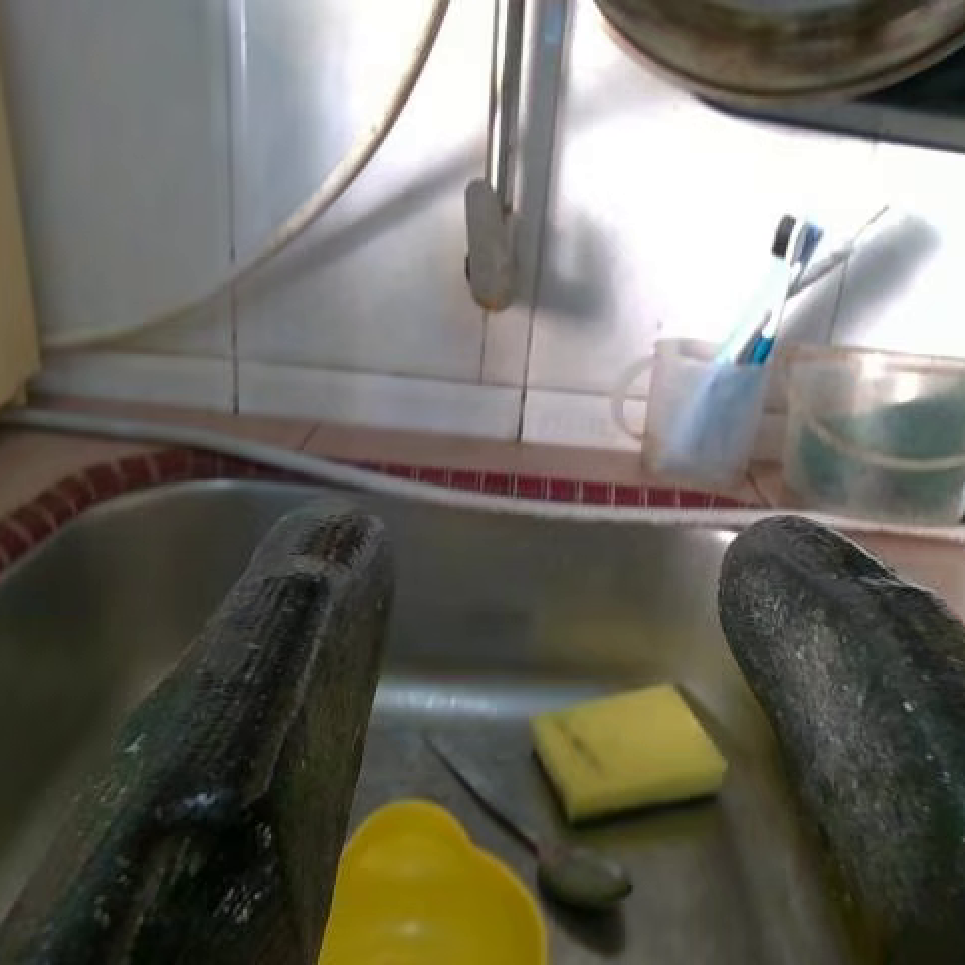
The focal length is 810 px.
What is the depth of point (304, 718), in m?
0.064
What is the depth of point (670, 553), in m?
0.460
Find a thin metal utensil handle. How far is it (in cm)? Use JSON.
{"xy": [467, 775], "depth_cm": 45.6}
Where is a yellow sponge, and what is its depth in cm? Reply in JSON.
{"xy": [624, 752], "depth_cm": 45.1}
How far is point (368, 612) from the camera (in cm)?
8.6
